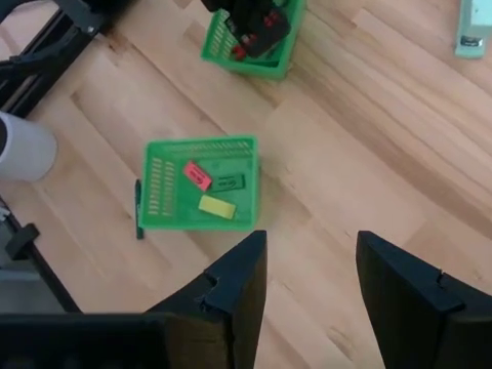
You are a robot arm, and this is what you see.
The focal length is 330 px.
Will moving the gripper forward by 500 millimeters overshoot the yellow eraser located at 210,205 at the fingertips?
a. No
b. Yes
b
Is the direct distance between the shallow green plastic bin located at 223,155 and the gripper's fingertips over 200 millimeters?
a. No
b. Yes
b
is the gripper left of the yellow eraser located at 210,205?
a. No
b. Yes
a
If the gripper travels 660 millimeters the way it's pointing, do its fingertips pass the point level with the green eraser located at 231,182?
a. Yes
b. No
a
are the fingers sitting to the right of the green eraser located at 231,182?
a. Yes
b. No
a
